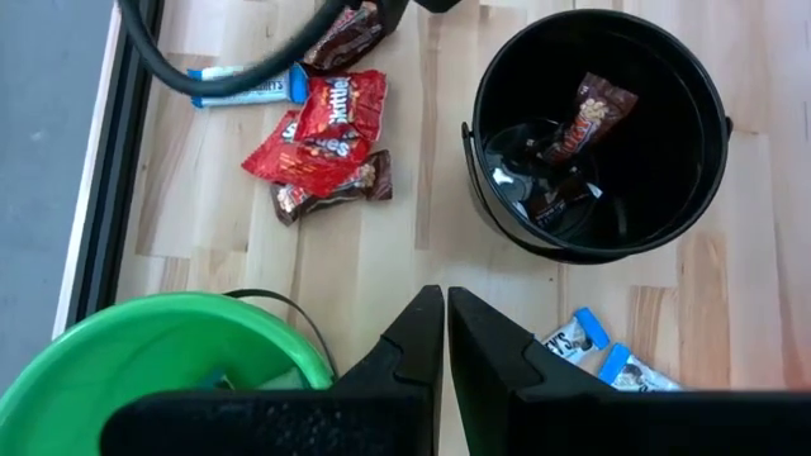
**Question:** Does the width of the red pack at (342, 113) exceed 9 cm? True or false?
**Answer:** False

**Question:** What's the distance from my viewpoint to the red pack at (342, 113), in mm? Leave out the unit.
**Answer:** 316

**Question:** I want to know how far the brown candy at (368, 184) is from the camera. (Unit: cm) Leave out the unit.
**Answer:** 32

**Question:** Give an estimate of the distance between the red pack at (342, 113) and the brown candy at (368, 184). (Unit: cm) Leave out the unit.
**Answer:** 6

